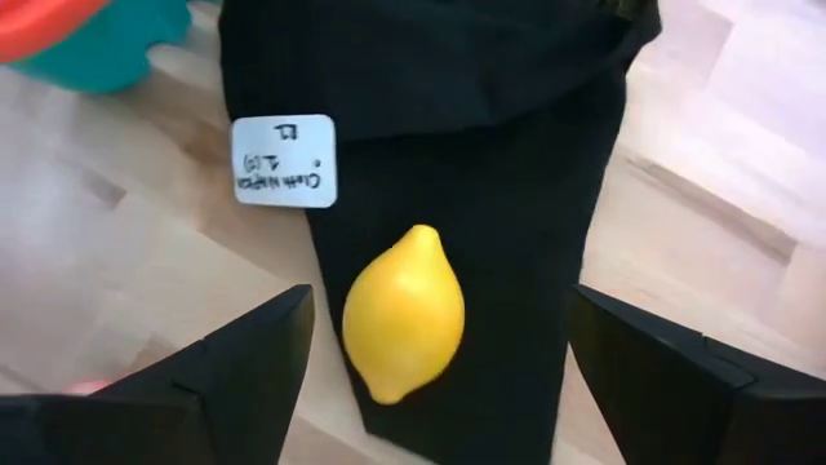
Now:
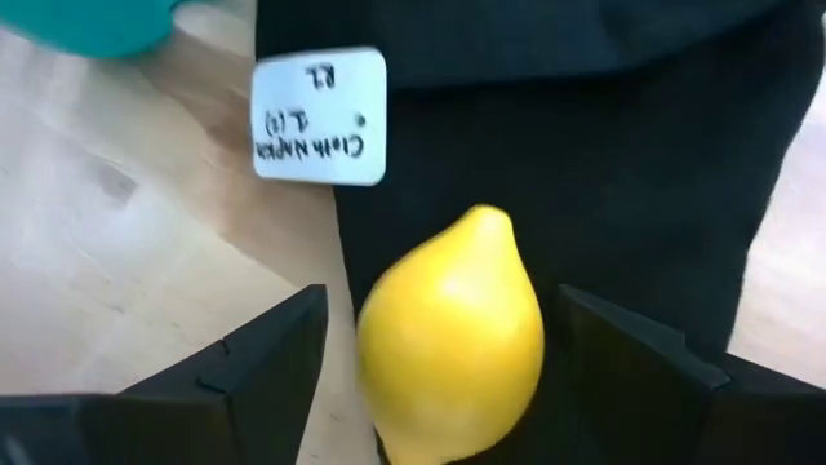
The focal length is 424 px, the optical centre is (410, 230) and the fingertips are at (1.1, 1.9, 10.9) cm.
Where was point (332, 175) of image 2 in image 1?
[297, 201]
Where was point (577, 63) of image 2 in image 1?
[464, 122]
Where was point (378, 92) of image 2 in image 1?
[330, 145]
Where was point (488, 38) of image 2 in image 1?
[407, 108]
